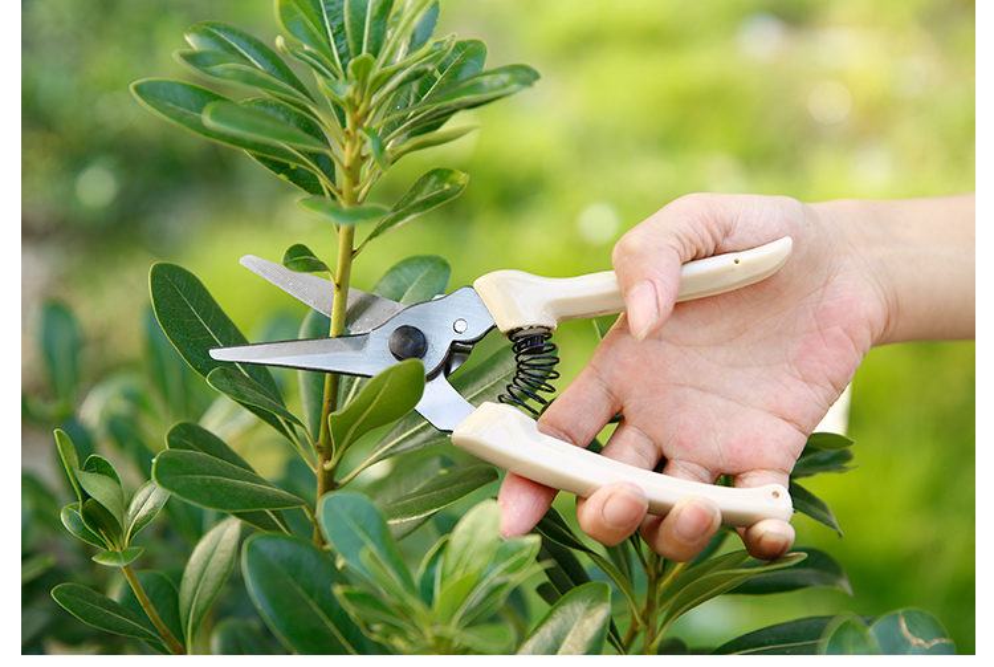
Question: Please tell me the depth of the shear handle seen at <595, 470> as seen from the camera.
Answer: 33.6 cm

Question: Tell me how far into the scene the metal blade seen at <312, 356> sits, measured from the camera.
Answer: 33.1 cm

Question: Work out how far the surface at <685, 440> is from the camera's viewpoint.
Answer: 37.4 cm

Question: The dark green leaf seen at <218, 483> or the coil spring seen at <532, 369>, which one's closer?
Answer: the dark green leaf

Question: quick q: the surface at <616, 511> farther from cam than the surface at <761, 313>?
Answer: no

